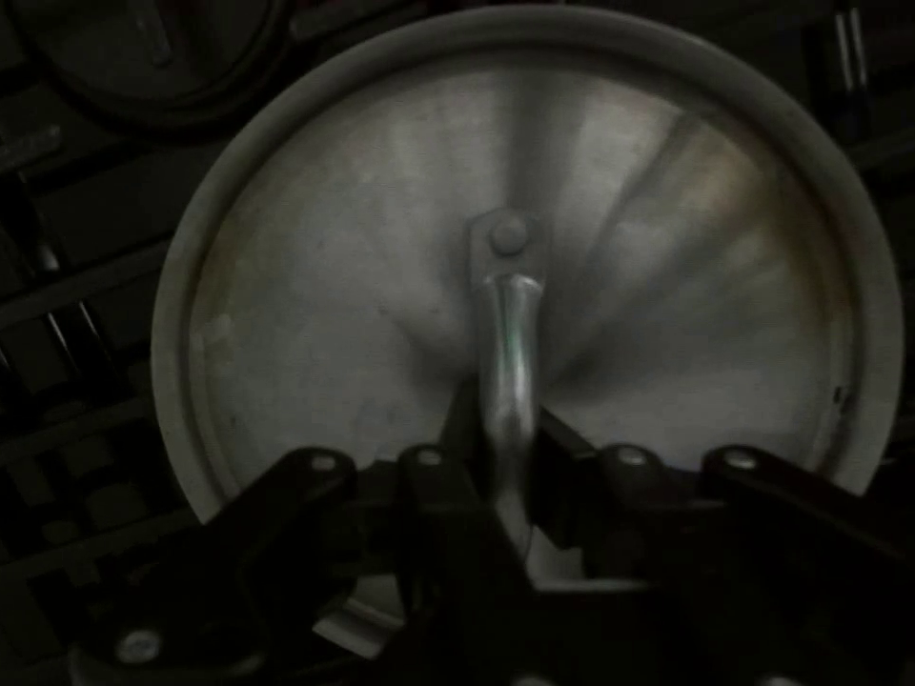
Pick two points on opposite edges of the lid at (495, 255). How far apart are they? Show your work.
Physical size ≈ 17.7 cm
Edges: (165, 269), (885, 240)
Size in pixels = √((885 - 165)² + (269 - 240)²) = 721 px
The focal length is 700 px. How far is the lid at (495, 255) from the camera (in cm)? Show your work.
Distance = focal length · physical size / size in pixels = 700 · 17.7 / 721 = 17.2 cm
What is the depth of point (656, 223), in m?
0.17
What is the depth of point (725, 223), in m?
0.17
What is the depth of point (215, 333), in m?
0.19
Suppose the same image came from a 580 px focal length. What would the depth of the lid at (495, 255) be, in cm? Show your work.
Distance = focal length · physical size / size in pixels = 580 · 17.7 / 721 = 14.2 cm
